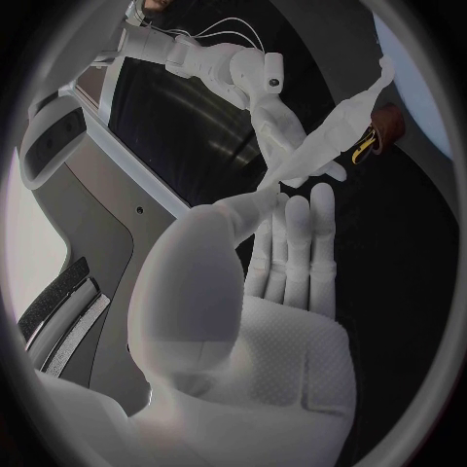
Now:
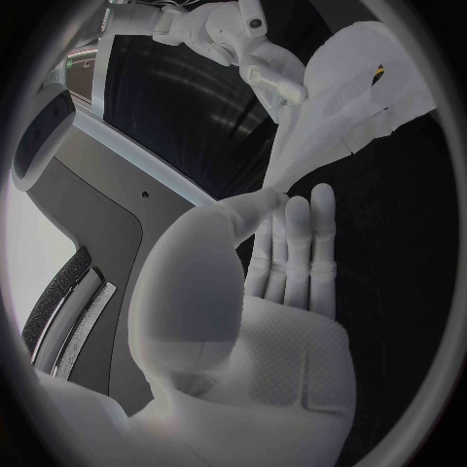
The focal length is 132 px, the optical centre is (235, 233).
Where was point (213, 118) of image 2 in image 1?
[212, 144]
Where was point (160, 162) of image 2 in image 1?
[157, 181]
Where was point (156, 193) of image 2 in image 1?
[150, 210]
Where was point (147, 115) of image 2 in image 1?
[150, 133]
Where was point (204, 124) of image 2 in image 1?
[203, 151]
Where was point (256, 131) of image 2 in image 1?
[253, 162]
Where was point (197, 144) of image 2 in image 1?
[194, 169]
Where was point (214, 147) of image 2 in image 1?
[210, 174]
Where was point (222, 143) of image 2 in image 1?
[217, 172]
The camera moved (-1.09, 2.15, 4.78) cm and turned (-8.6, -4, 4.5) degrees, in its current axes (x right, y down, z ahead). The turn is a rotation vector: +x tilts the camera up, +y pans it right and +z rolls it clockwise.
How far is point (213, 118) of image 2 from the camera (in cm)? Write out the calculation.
Match in image 1: (212, 144)
Lens distortion: too large to triangulate
Depth: about 98.2 cm
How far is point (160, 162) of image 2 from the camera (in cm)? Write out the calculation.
Match in image 1: (157, 181)
Lens distortion: too large to triangulate
Depth: about 126.5 cm
